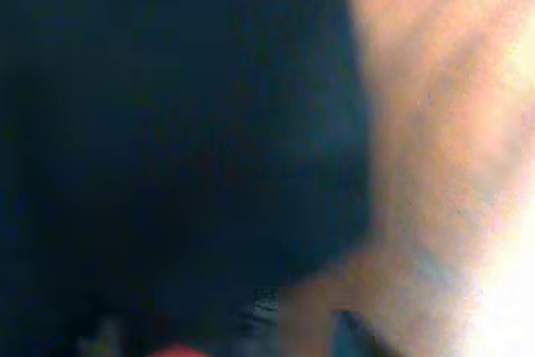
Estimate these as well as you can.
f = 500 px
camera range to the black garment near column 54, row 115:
5 inches
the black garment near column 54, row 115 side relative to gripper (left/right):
left
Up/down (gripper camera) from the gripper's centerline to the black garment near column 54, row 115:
up
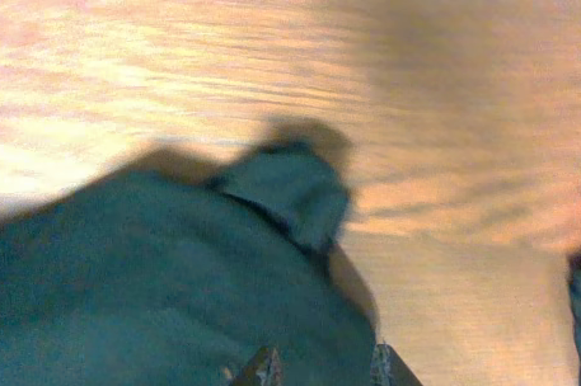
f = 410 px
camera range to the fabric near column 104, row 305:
10 inches
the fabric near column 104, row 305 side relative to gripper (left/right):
left
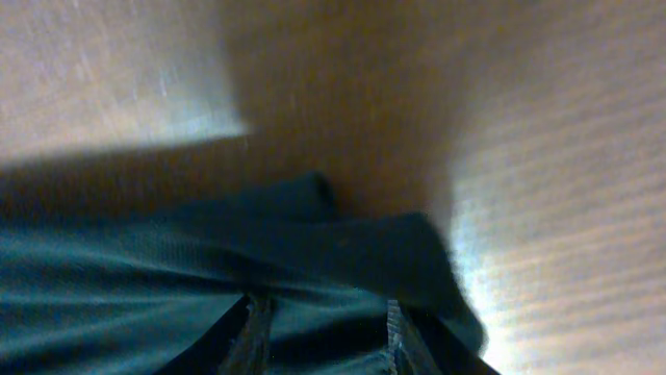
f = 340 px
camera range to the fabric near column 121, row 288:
3 inches
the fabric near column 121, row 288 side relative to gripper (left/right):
left
